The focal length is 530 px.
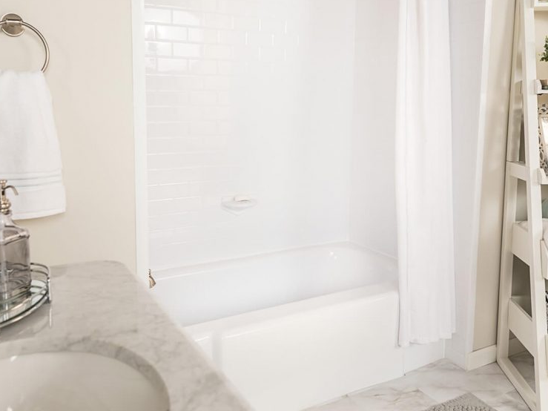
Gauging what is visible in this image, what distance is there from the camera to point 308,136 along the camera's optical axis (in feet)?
9.81

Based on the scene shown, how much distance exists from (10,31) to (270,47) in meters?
1.53

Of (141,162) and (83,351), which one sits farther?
(141,162)

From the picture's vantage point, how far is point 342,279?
9.94 feet

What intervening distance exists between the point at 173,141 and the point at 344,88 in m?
1.09

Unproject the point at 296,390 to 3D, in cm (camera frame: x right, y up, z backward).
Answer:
(9, -75, -214)

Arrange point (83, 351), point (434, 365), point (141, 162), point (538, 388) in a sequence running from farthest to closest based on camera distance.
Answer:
point (434, 365), point (538, 388), point (141, 162), point (83, 351)

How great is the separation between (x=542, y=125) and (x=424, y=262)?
82 centimetres

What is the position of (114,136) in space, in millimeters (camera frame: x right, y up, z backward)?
(-523, 228, -1710)

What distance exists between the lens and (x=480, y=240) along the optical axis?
2.49m

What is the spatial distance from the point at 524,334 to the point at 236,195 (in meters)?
1.53

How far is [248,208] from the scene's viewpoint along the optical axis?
2.86 m

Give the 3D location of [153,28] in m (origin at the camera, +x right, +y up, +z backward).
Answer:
(-0.56, 0.83, -2.45)

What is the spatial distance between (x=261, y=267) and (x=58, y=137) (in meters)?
1.47

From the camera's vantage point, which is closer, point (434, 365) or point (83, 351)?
point (83, 351)

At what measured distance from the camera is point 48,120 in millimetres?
1516

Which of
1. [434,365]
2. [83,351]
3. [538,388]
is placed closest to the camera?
[83,351]

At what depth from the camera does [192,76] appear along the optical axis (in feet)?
8.46

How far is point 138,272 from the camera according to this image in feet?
5.89

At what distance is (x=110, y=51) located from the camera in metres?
1.66

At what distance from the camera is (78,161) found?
1670 millimetres

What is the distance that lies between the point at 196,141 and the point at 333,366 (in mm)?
1259

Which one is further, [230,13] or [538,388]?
[230,13]
